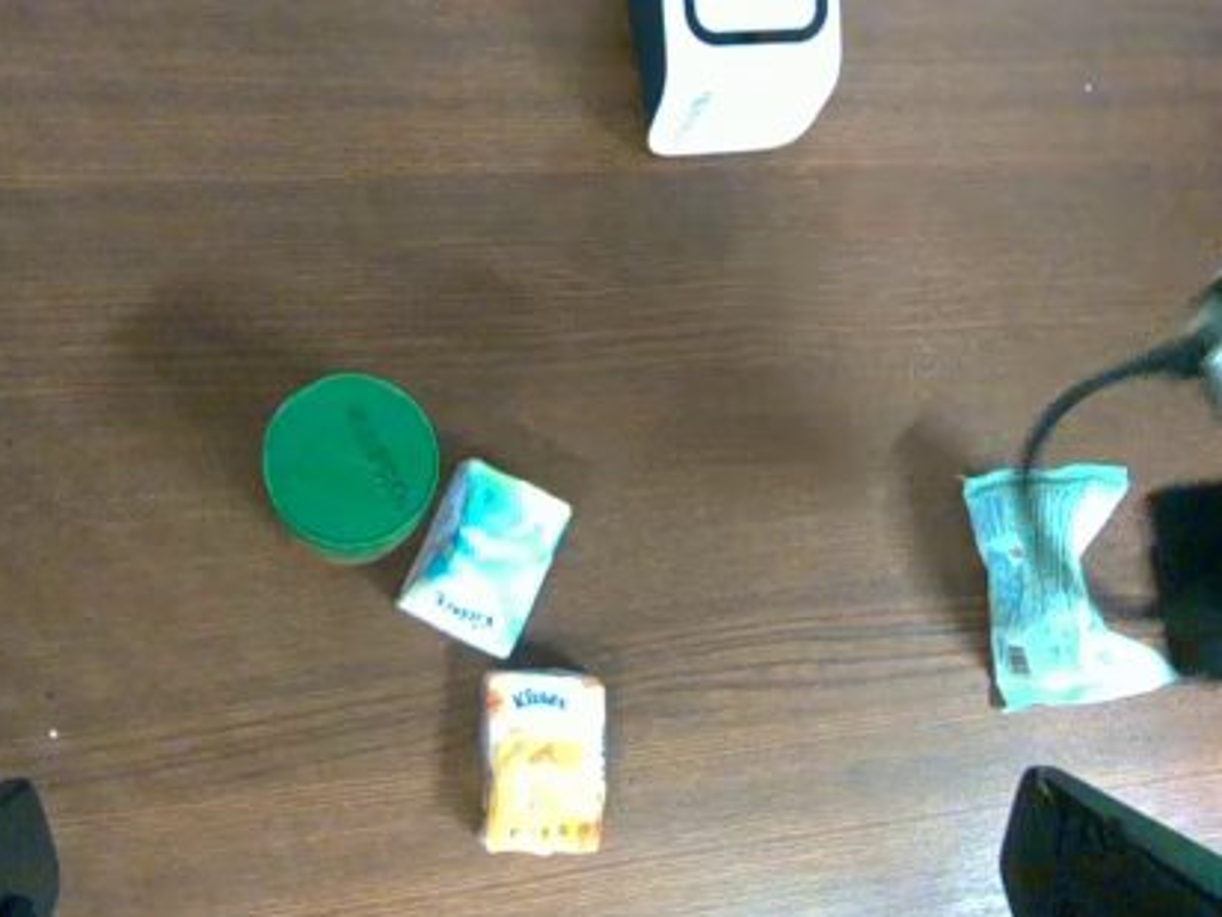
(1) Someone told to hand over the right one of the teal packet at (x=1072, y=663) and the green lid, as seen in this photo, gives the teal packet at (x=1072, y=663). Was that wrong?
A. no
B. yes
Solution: A. no
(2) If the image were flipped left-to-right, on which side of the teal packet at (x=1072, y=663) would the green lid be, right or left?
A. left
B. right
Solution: B. right
